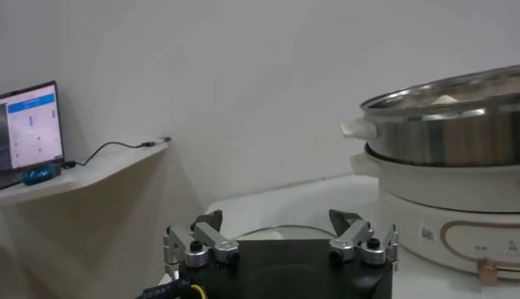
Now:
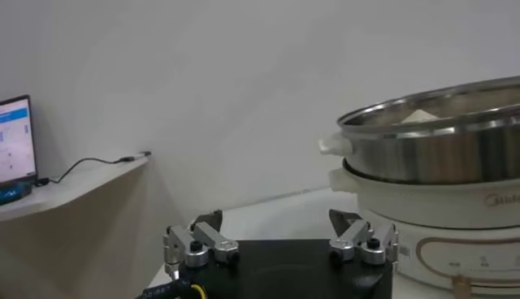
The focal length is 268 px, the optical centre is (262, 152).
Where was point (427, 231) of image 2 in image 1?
[452, 214]
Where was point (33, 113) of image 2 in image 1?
[60, 98]
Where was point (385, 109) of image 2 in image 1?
[410, 94]
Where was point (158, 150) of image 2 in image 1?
[178, 136]
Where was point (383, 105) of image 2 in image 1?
[408, 90]
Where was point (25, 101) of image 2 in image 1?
[52, 87]
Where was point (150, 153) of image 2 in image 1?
[170, 139]
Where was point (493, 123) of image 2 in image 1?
out of view
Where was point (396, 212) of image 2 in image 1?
[419, 195]
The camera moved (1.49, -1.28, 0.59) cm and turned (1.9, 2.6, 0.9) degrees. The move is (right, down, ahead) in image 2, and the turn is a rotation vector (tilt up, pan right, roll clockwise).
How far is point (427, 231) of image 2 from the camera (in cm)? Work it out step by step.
Same point in image 1: (452, 214)
Lens distortion: small
Without the rotation = (452, 214) rotated by (-1.9, -2.6, -0.9) degrees = (437, 219)
Disparity in y = 219 - 231 = -12 px
Pixels from centre = 219 - 152 = 67 px
Depth = (focal length * move down - pixels from centre * move ahead) / disparity = (268 * (-1.28) - 67 * 0.59) / (-12) = (-343.04 - 39.53) / (-12) = -382.57 / (-12) = 31.9 cm
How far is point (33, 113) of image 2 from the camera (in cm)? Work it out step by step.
Same point in image 1: (60, 98)
Lens distortion: small
Without the rotation = (60, 98) rotated by (-1.9, -2.6, -0.9) degrees = (41, 109)
Disparity in x = 41 - 33 = 8 px, too small to triangulate
Estimated depth ≈ 77.3 cm
